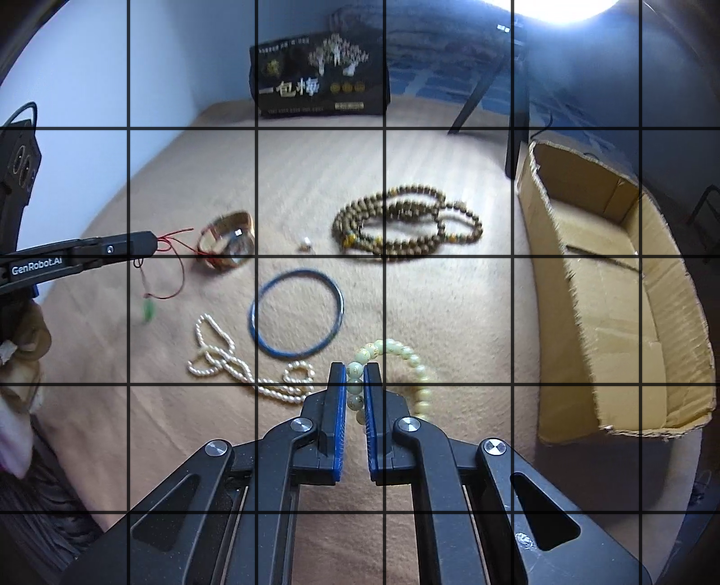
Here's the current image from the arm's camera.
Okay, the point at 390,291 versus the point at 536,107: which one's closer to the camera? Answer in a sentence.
The point at 390,291 is the nearer one.
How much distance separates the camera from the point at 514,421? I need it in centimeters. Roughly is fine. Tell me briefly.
14 cm.
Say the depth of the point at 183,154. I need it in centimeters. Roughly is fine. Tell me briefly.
38 cm from the camera.
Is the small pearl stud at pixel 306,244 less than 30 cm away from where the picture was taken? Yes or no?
Yes
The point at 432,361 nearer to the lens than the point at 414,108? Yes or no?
Yes
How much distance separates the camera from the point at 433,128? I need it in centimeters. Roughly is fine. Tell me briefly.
Somewhere near 33 cm.
